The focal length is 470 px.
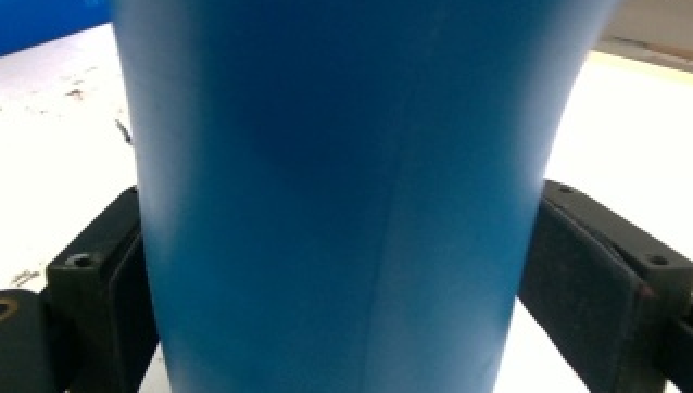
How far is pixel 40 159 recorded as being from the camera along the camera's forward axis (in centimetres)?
21.4

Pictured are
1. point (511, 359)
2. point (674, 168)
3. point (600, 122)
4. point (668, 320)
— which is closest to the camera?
point (668, 320)

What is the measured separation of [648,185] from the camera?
236 millimetres

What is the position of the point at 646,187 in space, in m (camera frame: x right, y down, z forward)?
(0.141, -0.004, 0.235)

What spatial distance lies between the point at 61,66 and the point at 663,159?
357 mm

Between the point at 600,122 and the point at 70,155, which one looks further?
the point at 600,122

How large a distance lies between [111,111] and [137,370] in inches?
8.64

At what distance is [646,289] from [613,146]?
0.724ft

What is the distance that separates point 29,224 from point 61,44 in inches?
7.67

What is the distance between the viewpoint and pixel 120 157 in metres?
0.222

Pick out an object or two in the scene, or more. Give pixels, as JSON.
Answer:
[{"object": "bottle", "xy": [344, 135]}]

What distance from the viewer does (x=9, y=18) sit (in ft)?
0.953

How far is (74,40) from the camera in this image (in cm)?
32.4

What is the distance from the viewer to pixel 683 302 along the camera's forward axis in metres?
0.070

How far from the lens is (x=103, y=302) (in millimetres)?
62

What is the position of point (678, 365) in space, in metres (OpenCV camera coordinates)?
(0.045, 0.023, 0.069)

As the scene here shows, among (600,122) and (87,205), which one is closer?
(87,205)

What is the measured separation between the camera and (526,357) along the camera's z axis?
159 mm
